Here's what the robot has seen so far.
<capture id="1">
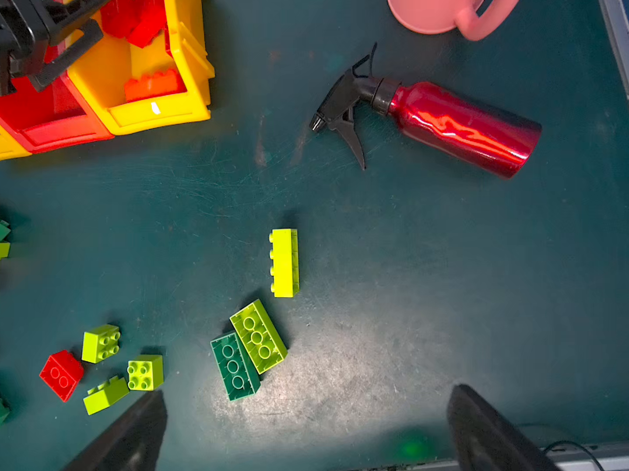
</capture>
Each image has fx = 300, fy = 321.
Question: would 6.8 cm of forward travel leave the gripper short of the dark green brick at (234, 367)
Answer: yes

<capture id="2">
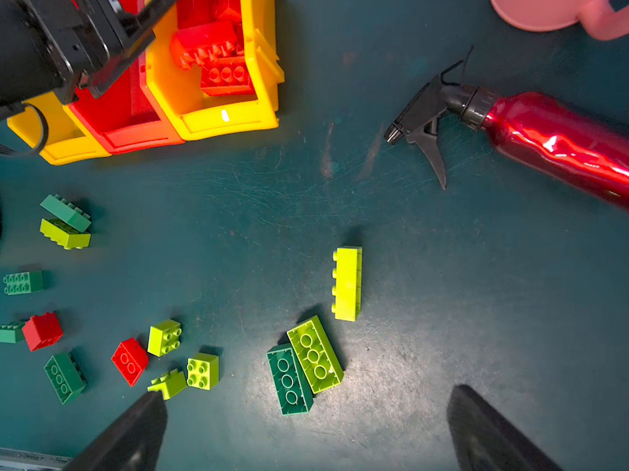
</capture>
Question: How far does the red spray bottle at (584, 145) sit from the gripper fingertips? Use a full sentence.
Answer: Measured at the fingertips, my distance to the red spray bottle at (584, 145) is 25.6 cm.

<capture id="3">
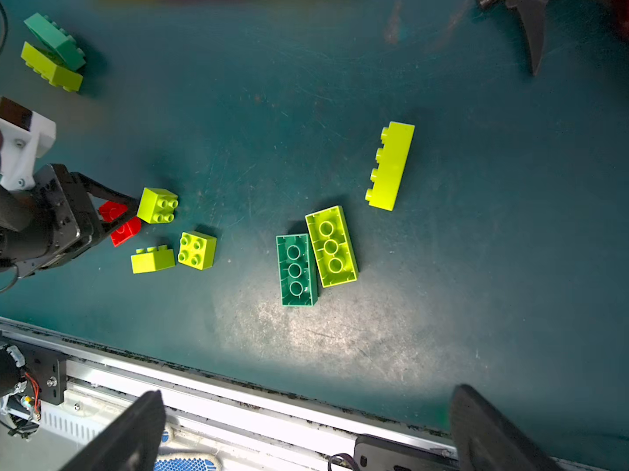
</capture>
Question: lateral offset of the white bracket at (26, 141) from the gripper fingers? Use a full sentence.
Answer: With respect to the gripper tips, the lateral displacement of the white bracket at (26, 141) is 23.2 cm left.

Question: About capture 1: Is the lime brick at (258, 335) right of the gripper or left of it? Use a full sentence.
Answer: To grasp the lime brick at (258, 335), the jaws have to slide left.

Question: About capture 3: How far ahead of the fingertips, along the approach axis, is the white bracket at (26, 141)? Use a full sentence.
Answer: The along-axis distance from the fingertips to the white bracket at (26, 141) works out to 20.6 cm.

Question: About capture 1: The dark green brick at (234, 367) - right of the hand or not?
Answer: no

